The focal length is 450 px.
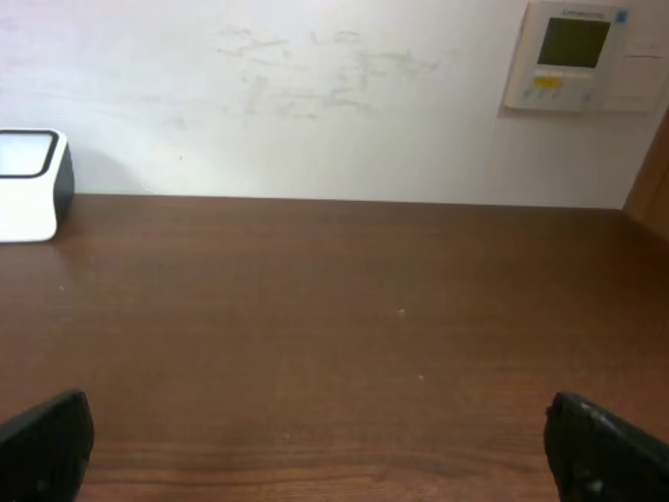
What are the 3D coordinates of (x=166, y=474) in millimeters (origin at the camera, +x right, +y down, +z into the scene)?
(-97, 130, 257)

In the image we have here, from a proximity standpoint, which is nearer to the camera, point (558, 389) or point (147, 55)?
point (558, 389)

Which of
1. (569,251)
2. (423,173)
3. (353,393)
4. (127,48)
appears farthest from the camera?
(423,173)

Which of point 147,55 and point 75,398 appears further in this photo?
point 147,55

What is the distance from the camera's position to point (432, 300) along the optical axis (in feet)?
1.470

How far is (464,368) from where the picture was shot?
0.365 metres

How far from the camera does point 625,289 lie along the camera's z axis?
19.98 inches

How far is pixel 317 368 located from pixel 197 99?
1.254ft

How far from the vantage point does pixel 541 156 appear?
667mm

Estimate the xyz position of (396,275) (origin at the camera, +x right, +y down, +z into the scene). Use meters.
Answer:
(0.065, 0.026, 0.482)

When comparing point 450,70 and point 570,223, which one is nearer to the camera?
point 450,70

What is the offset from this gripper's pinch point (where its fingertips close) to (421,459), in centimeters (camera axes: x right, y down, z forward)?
(5.9, 9.7, 19.2)

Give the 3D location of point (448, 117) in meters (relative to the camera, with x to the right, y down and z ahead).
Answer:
(0.153, -0.180, 0.617)

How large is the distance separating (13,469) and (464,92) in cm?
62.9

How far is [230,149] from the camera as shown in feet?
1.942

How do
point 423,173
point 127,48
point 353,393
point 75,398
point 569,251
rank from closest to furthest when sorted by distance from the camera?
point 75,398 < point 353,393 < point 127,48 < point 569,251 < point 423,173

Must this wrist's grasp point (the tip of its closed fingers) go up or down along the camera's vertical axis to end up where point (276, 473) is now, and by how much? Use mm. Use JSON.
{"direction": "down", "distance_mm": 97}

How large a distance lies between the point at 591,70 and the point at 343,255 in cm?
42.8

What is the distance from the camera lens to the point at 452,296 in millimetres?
457

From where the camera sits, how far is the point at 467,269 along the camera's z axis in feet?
1.675

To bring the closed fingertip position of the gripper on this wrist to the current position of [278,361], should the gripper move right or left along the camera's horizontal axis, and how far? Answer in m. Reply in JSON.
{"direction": "left", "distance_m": 0.039}

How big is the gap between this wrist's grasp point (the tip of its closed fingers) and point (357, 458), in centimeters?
21.1

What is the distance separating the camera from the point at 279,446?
28.3 centimetres

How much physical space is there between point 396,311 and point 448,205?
0.297m

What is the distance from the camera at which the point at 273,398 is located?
1.037 ft

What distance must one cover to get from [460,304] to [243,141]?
34.3cm

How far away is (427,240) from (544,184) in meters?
0.251
